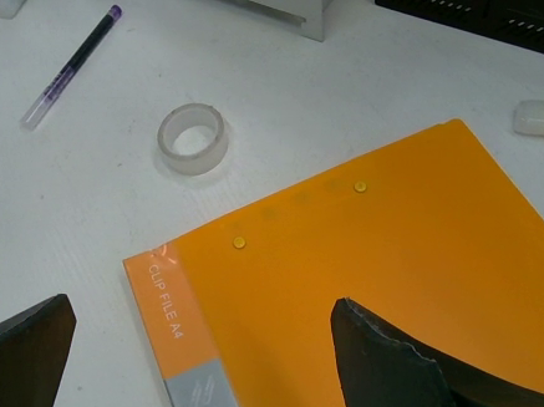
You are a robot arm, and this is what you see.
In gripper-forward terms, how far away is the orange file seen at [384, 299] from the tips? approximately 8.0 centimeters
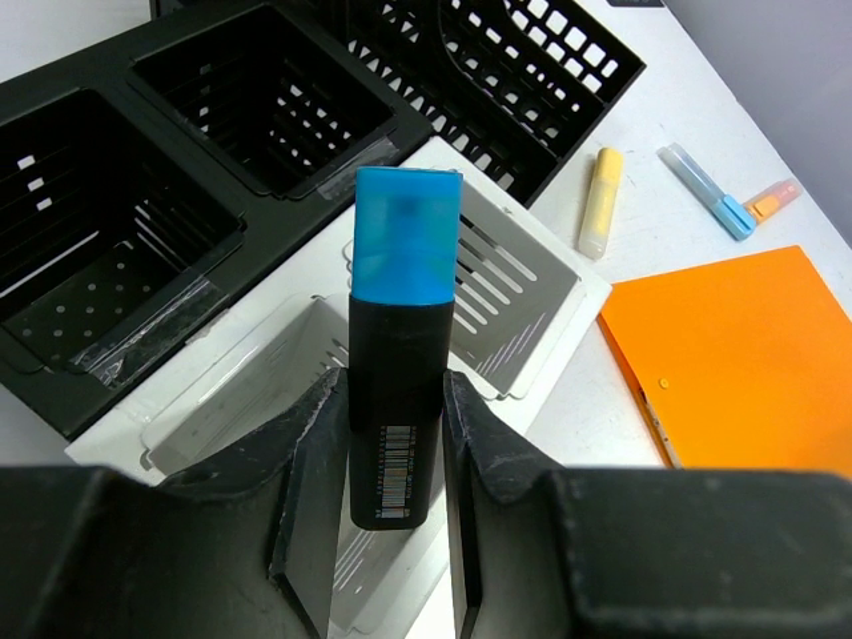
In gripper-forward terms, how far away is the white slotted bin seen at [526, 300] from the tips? approximately 9.1 centimeters
